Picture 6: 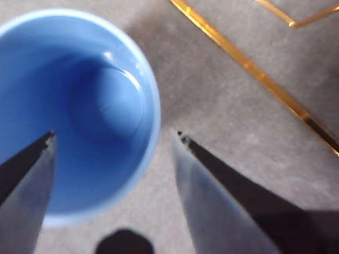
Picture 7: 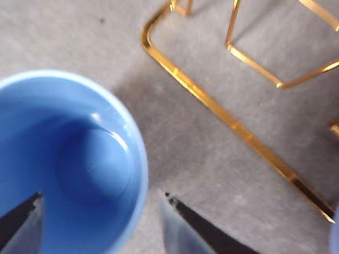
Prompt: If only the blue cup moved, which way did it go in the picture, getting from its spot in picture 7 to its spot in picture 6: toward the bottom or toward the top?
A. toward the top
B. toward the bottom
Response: A

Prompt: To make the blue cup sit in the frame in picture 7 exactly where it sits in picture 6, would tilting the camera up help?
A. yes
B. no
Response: B

